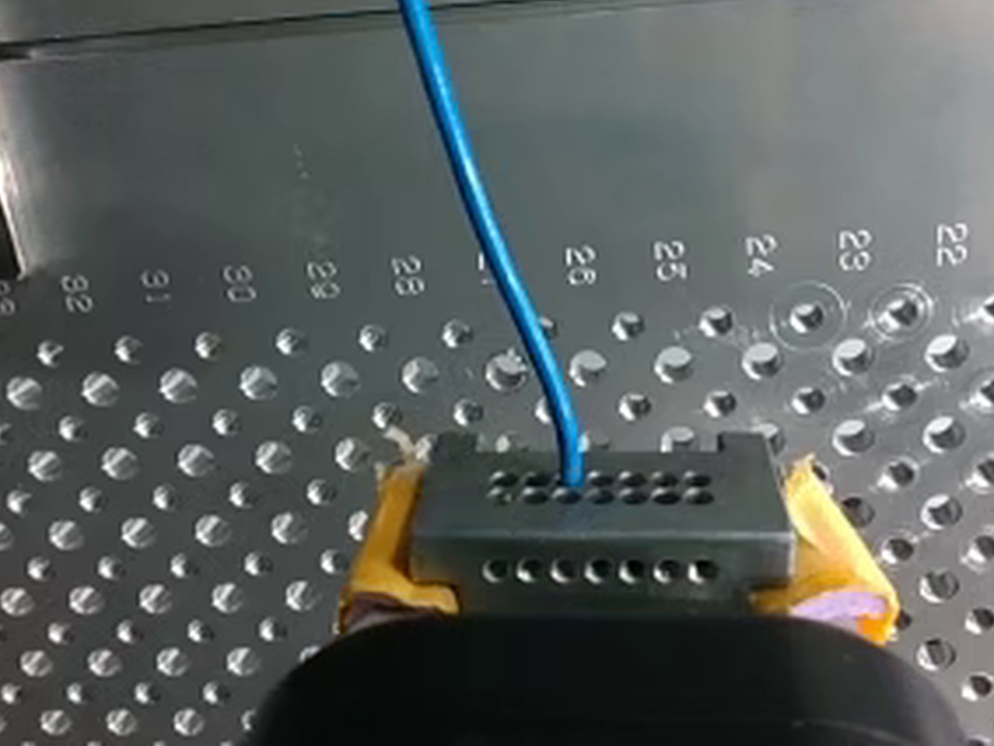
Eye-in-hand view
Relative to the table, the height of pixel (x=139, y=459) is 0.00 m.
